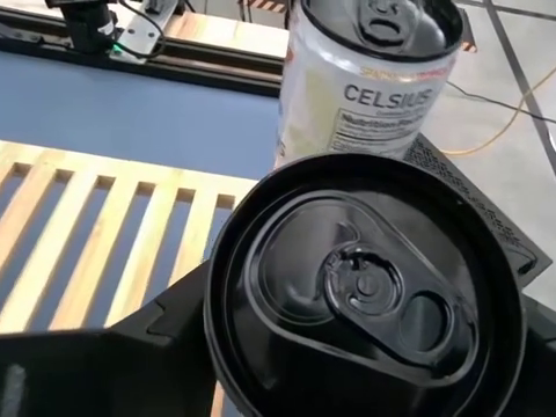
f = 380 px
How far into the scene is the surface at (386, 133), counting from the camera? About 4.9 inches from the camera.
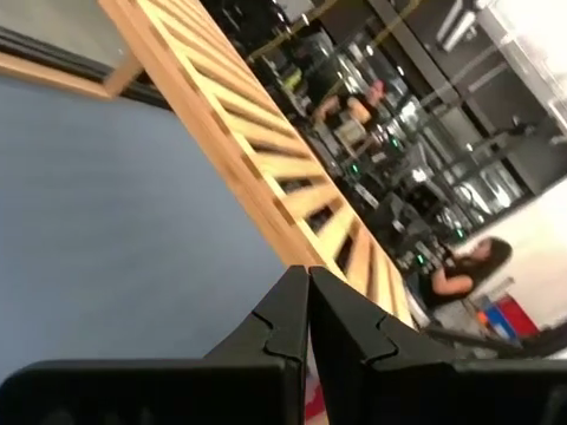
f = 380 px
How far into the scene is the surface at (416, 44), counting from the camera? About 181.5 inches from the camera.
